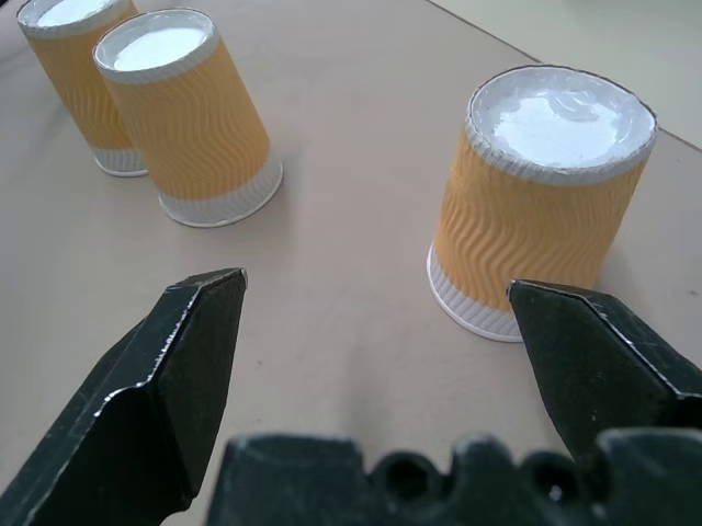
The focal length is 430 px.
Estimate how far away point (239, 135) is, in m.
0.206
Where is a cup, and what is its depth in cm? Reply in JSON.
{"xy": [556, 143], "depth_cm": 13.0}
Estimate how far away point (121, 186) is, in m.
0.267
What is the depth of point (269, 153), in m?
0.234
